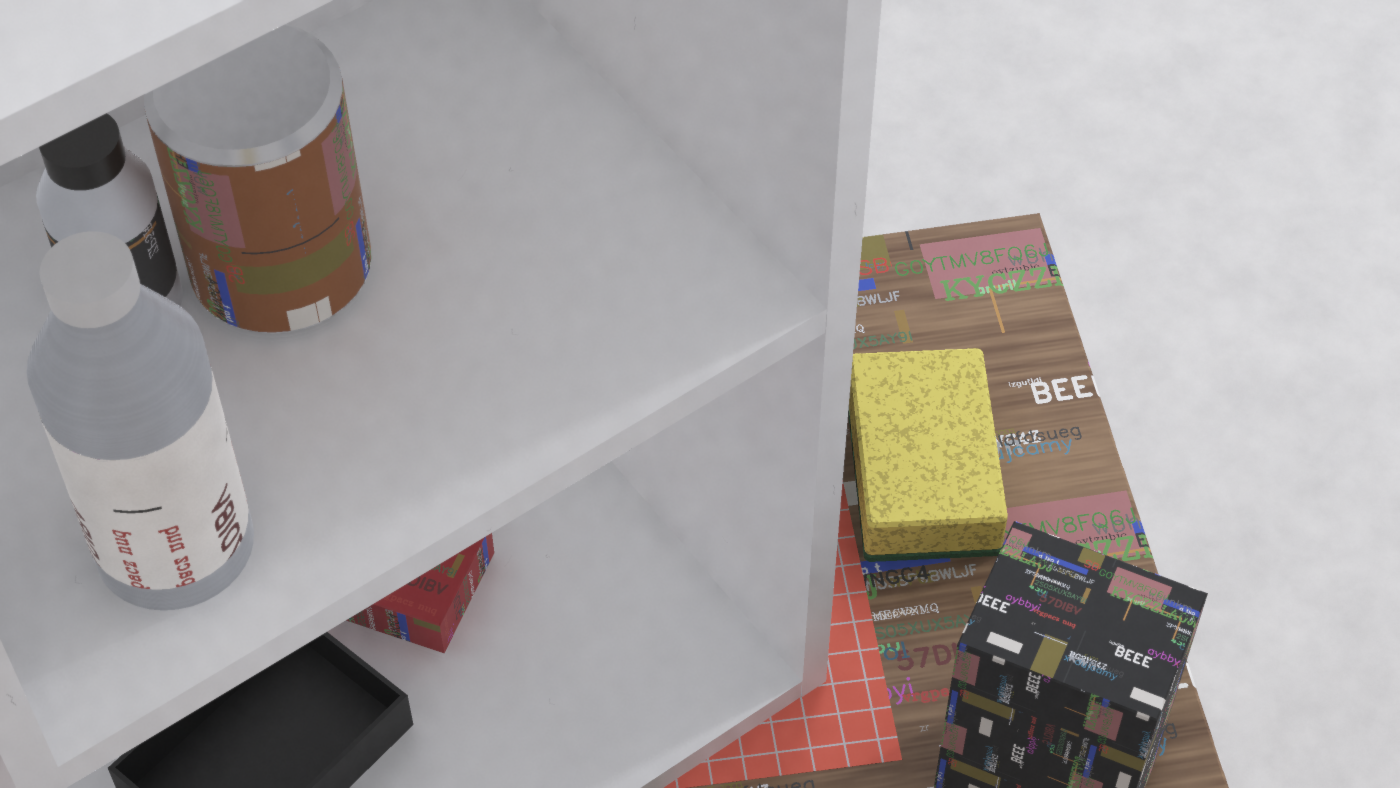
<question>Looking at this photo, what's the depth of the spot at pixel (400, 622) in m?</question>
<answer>1.26</answer>
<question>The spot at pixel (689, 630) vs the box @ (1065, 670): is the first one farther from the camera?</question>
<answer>Yes</answer>
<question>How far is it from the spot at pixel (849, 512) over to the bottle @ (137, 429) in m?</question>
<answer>0.57</answer>
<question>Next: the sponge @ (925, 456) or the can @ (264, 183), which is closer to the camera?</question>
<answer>can</answer>
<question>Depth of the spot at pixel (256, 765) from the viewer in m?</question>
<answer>1.23</answer>
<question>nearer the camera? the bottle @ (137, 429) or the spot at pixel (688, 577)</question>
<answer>bottle @ (137, 429)</answer>
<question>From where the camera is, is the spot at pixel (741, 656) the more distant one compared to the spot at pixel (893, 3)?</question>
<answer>No</answer>
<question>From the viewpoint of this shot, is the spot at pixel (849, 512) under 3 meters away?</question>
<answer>Yes</answer>
